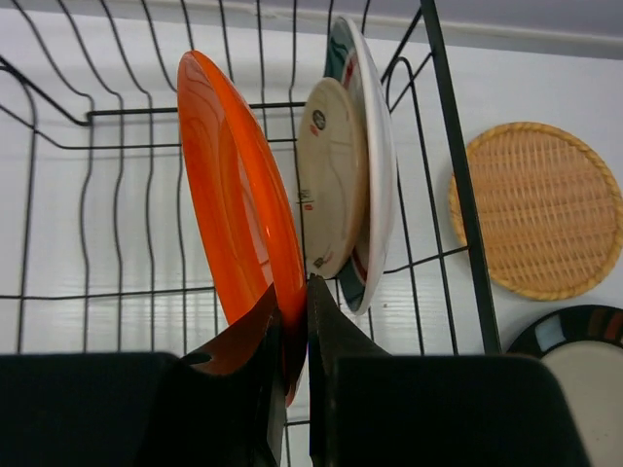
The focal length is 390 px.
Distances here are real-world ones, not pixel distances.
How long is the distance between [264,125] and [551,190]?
292 mm

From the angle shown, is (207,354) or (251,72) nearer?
(207,354)

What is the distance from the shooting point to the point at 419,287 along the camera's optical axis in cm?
35.9

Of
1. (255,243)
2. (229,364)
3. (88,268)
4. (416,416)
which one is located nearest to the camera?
(416,416)

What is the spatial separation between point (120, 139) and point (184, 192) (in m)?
0.083

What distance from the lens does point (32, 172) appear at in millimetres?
352

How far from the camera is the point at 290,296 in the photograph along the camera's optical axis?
0.111m

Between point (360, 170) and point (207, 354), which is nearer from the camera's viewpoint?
point (207, 354)

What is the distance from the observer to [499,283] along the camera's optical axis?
35.0 centimetres

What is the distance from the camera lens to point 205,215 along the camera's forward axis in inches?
8.41

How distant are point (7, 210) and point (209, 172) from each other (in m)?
0.267

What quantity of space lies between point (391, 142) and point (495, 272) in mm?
211

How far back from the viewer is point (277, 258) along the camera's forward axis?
11.1 cm

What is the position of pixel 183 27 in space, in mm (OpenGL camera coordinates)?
(-136, 219, -400)

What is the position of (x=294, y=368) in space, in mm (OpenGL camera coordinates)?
(-6, -40, -115)

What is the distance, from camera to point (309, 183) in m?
0.343

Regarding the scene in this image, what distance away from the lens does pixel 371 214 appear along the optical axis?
19.0 cm

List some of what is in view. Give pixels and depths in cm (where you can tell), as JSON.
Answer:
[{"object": "orange-red plate", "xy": [229, 185], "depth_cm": 19.2}, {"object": "beige plate", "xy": [330, 180]}, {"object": "white green-rimmed plate", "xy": [378, 146], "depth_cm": 18.1}]
